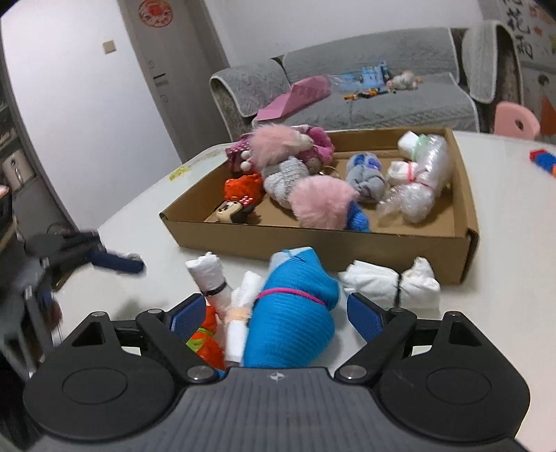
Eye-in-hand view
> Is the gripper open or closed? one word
Open
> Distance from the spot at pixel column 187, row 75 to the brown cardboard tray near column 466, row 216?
215.6 cm
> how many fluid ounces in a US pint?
16 fluid ounces
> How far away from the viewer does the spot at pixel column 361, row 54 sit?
125.1 cm
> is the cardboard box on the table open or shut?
open at the top
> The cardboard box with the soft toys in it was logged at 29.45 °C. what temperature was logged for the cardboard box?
The cardboard box was logged at 29.45 °C.
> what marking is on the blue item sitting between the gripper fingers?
It has a thin pink band running around it.
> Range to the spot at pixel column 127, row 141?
134.5 cm
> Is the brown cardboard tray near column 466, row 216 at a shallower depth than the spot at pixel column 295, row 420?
no
